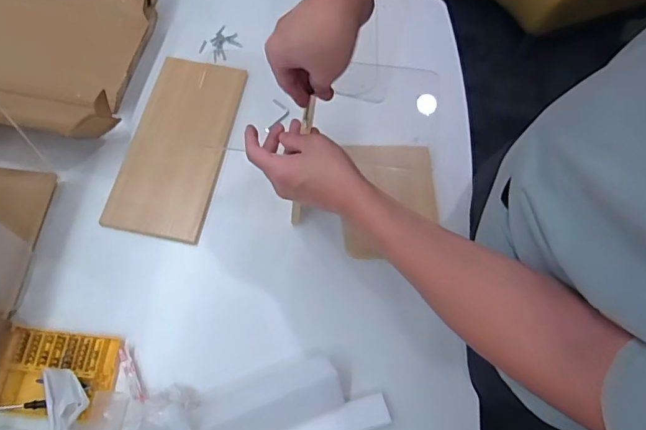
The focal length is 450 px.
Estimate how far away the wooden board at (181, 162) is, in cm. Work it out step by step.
Opposite edges: (200, 61), (147, 236)
True span ≈ 31.2 cm
Span in the image = √((200 − 147)² + (236 − 61)²) = 183 px
Depth = focal length × true span ÷ span in the image = 450 × 31.2 ÷ 183 = 76.7 cm
